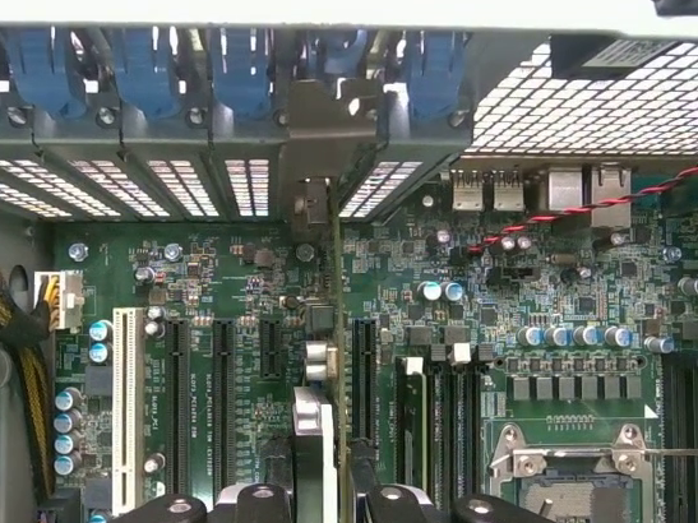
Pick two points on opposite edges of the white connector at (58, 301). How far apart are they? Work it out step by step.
Real size ~ 2.3 cm
Opposite edges: (58, 271), (58, 329)
Size in the image = 329 - 271 = 58 px
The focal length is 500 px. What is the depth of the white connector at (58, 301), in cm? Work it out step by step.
Distance = focal length * real size / size in the image = 500 * 2.3 / 58 = 19.8 cm
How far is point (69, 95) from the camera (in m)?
0.105
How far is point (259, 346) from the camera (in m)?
0.222
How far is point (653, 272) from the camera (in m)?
0.231
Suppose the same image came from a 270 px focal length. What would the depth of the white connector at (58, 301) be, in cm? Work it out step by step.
Distance = focal length * real size / size in the image = 270 * 2.3 / 58 = 10.7 cm
